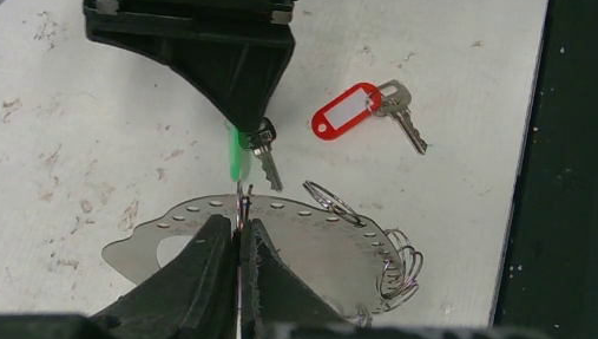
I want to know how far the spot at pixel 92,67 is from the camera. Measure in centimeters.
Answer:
~36.6cm
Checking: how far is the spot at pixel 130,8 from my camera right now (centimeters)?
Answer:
~22.1cm
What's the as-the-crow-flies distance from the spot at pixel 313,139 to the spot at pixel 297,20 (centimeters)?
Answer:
~9.1cm
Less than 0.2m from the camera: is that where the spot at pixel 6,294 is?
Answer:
no
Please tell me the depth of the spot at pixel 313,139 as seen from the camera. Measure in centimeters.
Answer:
~33.3cm
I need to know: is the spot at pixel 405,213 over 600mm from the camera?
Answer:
no
